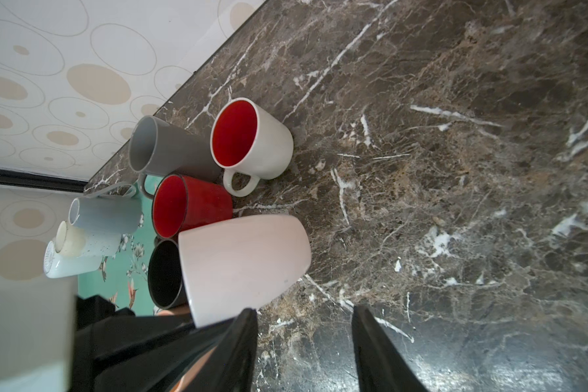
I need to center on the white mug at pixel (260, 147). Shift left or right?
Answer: Left, as far as I can tell.
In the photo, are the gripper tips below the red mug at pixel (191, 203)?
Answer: Yes.
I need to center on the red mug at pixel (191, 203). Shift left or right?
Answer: Left, as far as I can tell.
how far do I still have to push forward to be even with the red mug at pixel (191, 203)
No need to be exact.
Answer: It's 8 in.
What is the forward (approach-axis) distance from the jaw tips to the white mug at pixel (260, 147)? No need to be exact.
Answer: 8 in from the fingertips.
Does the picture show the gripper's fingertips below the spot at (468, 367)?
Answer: No.
